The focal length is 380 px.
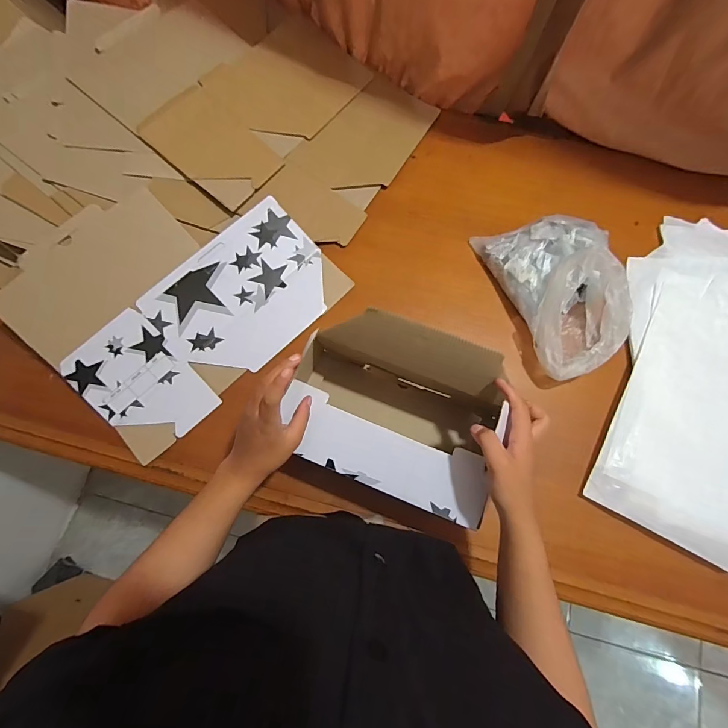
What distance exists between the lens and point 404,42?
0.639 m

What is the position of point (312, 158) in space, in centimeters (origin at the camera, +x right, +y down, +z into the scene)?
(-9.0, -35.8, 66.2)

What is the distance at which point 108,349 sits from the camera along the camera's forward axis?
0.577 metres

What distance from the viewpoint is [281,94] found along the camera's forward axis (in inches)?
26.48

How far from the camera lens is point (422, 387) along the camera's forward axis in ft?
1.908

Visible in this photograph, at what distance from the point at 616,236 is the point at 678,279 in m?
0.121

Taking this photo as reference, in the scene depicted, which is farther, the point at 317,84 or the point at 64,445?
the point at 317,84

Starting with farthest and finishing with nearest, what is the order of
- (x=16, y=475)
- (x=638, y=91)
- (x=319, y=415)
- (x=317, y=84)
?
(x=16, y=475) → (x=317, y=84) → (x=638, y=91) → (x=319, y=415)

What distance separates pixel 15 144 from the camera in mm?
560

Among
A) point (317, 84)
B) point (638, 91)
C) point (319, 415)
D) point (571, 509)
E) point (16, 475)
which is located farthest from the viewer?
point (16, 475)

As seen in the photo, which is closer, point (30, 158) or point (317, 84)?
point (30, 158)

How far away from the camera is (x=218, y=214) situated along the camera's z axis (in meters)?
0.613

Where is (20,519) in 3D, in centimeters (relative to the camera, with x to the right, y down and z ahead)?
(-103.1, 46.5, 114.1)

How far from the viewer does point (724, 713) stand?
1130mm

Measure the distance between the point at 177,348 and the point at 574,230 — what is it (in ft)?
2.077

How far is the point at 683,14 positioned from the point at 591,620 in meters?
1.457

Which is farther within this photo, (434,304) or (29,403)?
(29,403)

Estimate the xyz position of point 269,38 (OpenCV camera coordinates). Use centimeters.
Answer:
(-17.2, -59.0, 69.1)

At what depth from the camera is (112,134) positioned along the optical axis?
1.908 ft

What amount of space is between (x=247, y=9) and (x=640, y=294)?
85.1cm

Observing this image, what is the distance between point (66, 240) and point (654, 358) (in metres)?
0.904

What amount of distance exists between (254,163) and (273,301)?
0.237m

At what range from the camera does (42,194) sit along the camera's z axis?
55.7 cm
